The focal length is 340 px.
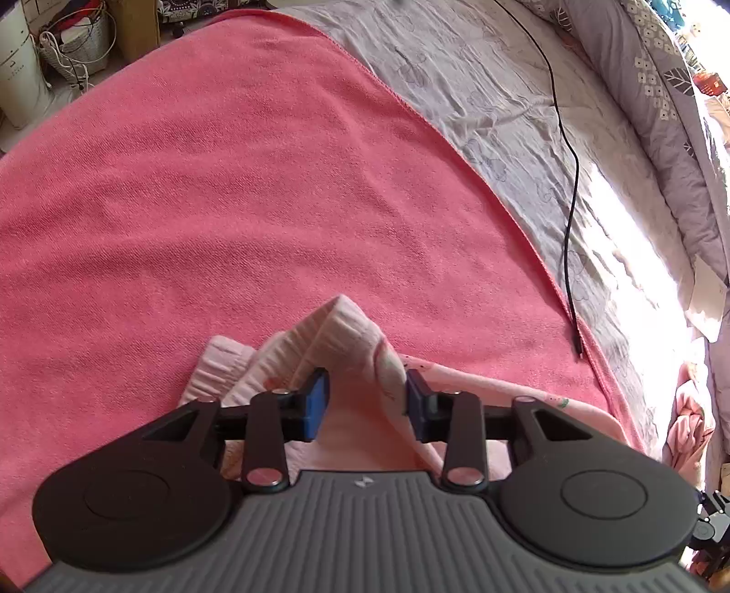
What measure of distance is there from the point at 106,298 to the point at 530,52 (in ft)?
2.031

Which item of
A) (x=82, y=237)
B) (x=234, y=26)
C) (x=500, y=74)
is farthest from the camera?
(x=500, y=74)

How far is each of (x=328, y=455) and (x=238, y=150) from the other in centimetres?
18.8

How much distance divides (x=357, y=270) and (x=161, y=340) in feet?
0.406

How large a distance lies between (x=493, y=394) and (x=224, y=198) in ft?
0.657

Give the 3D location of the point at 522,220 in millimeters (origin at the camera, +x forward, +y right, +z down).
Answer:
(284, 143, -70)

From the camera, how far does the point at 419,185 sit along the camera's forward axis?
244mm

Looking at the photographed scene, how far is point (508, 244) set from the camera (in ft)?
0.873

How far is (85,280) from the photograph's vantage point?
5.60 inches

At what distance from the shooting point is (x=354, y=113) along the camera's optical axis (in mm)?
237

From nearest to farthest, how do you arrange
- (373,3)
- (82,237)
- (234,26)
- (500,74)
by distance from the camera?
(82,237) → (234,26) → (373,3) → (500,74)

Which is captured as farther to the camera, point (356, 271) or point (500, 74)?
point (500, 74)

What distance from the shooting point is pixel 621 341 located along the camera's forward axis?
32.1 cm

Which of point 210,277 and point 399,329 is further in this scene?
point 399,329

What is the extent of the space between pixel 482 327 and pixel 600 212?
10.92 inches

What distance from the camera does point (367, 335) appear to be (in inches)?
6.02

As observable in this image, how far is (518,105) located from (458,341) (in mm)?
305

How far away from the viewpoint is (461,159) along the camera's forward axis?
0.847ft

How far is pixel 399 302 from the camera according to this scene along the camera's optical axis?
8.61 inches

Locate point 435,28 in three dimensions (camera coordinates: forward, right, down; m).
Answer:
(0.318, 0.085, -0.332)

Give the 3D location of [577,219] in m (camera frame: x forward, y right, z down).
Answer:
(0.327, 0.240, -0.088)

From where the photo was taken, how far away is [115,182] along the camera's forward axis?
0.152 m

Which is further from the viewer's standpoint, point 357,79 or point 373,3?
point 373,3
